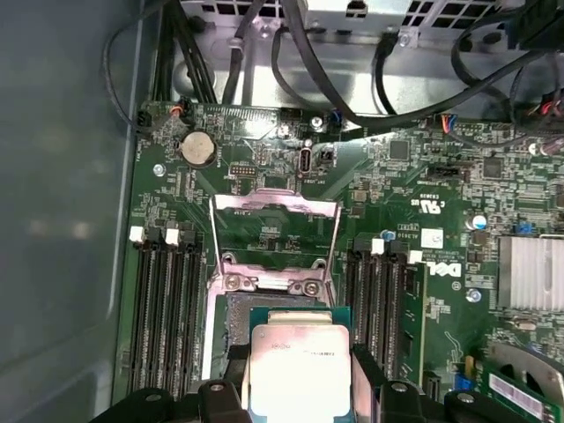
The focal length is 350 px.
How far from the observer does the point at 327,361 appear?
0.148m

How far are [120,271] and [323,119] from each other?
0.154m

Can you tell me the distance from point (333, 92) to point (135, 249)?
0.472ft

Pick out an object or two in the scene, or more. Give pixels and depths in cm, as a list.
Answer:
- cpu (300, 367): 14.7 cm

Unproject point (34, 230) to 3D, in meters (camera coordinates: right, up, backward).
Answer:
(-0.098, -0.006, -0.138)

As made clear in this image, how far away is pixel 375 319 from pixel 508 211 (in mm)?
104

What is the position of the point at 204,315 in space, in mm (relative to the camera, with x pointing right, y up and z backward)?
(-45, -59, -207)

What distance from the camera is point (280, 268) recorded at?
0.686 feet

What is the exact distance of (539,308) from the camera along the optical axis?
195mm

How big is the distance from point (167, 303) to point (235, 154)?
0.098 meters

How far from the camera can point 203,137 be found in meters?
0.211

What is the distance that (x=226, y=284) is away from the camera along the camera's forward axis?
20.4cm

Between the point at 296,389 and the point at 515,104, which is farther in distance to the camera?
the point at 515,104

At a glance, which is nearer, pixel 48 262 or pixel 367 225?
pixel 48 262

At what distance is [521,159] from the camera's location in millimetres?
213

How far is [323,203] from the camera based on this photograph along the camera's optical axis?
0.679 feet

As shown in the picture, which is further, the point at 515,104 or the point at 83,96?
the point at 515,104

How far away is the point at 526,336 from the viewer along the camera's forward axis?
0.675 ft
